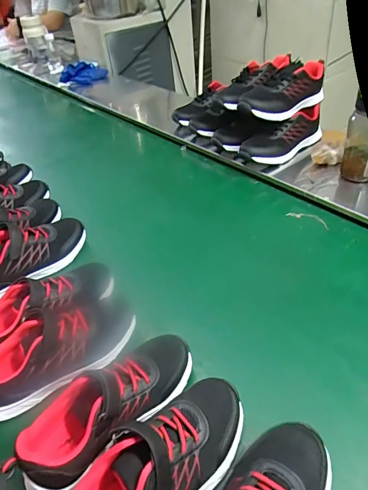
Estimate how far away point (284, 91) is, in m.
0.86
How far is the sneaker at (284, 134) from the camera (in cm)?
93.0
